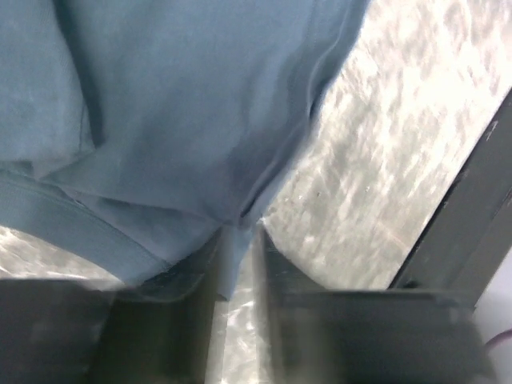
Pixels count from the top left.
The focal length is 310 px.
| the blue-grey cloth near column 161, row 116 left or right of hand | Left. |
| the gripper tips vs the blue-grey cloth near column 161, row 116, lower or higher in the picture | Lower. |
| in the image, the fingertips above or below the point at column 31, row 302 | Above. |
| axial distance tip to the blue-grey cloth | 6.0cm. |
